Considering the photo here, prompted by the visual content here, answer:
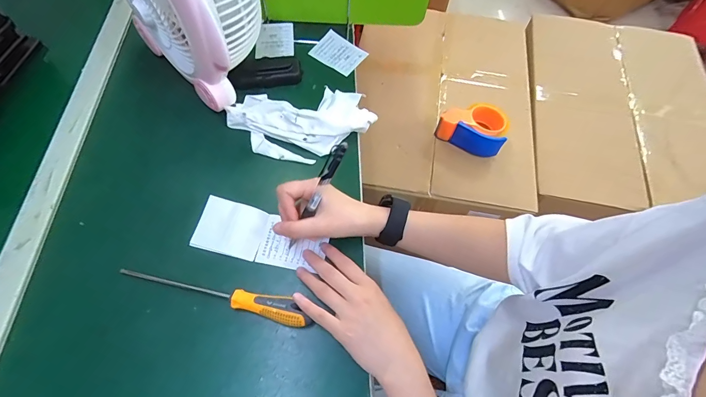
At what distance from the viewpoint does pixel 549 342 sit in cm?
34.9

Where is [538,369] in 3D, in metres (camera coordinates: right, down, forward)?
(0.187, 0.173, 0.350)

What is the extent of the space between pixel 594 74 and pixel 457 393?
31.03 inches

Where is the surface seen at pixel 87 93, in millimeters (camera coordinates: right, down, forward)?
(-415, -165, 542)

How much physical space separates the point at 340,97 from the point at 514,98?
48.0 centimetres

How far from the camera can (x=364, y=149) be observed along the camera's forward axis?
0.729 m

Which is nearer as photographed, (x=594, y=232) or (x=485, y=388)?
(x=594, y=232)

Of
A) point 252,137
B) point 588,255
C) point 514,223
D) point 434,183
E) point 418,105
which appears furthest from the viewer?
point 418,105

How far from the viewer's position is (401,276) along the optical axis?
616 mm

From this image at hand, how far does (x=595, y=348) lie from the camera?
0.283m

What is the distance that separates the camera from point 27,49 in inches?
22.61

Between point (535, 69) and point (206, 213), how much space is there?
784mm

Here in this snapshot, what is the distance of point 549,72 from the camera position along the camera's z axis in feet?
2.661

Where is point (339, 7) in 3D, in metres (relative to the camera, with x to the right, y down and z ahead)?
(-0.022, -0.326, 0.592)

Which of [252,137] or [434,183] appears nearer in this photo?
[252,137]

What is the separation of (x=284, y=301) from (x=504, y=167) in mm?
537

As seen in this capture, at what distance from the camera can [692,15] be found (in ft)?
4.457

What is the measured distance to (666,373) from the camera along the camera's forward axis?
0.675 ft

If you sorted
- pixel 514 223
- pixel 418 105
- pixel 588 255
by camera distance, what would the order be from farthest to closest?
1. pixel 418 105
2. pixel 514 223
3. pixel 588 255

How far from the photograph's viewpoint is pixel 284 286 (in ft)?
1.379

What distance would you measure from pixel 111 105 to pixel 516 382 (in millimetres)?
649

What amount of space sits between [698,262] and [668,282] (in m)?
0.024

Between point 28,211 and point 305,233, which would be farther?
point 28,211
